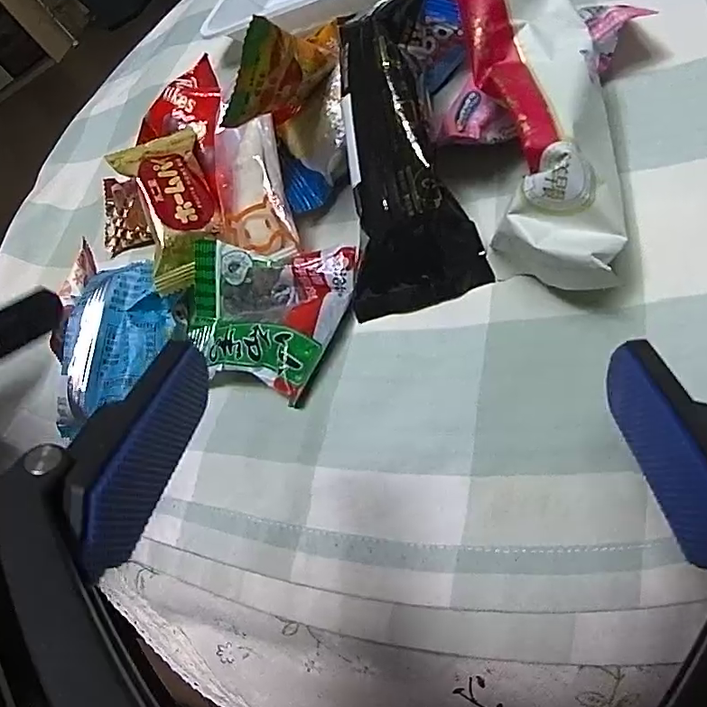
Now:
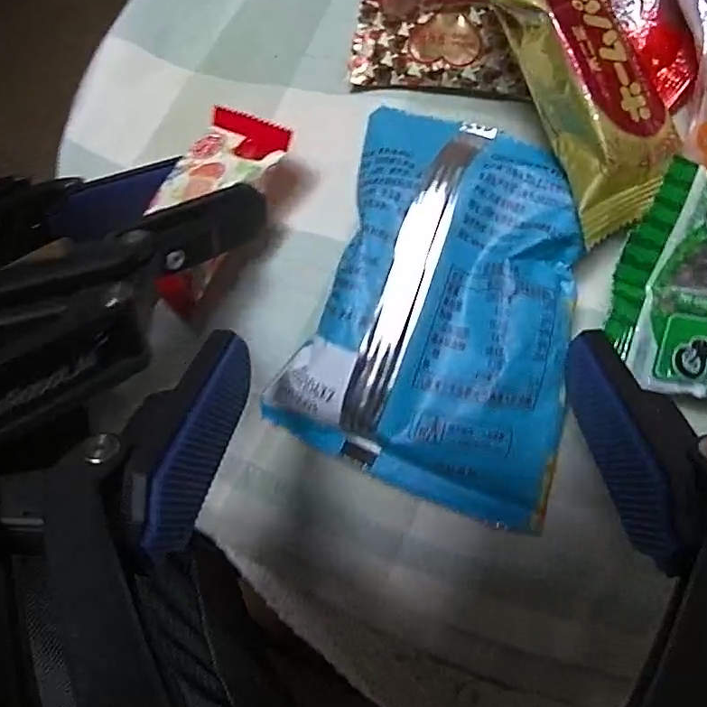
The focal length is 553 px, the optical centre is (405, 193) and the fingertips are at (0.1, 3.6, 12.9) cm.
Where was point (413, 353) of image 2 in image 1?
[94, 371]
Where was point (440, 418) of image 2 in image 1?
[107, 399]
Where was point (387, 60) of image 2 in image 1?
[118, 233]
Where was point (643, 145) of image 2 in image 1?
[187, 236]
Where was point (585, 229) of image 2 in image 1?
[161, 289]
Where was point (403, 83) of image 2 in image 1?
[127, 245]
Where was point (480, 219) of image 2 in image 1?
[120, 298]
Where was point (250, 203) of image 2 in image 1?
[46, 319]
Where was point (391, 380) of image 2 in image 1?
[84, 387]
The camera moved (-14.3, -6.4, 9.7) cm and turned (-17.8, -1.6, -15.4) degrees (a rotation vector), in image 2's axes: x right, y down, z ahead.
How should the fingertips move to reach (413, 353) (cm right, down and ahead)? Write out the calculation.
In image 1: (94, 371)
Lens distortion: too large to triangulate
Estimated depth ≈ 13.0 cm
Right of the camera = (x − centre x) × depth ÷ focal length = (413 − 405) × 13.0 ÷ 553 = 0.2 cm
Down from the camera = (y − centre y) × depth ÷ focal length = (353 − 193) × 13.0 ÷ 553 = 3.8 cm
Offset = (right, down, depth) − fingertips = (0.2, 3.8, 13.0) − (0.1, 3.6, 12.9) = (0.1, 0.2, 0.1) cm
Would the fingertips close on that exact spot? yes
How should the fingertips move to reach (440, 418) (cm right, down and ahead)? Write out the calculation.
In image 1: (107, 399)
Lens distortion: too large to triangulate
Estimated depth ≈ 12.6 cm
Right of the camera ≈ 0.8 cm
Down from the camera ≈ 5.5 cm
Offset = (right, down, depth) − fingertips = (0.8, 5.5, 12.6) − (0.1, 3.6, 12.9) = (0.7, 1.9, -0.3) cm
Would the fingertips close on that exact spot? maybe
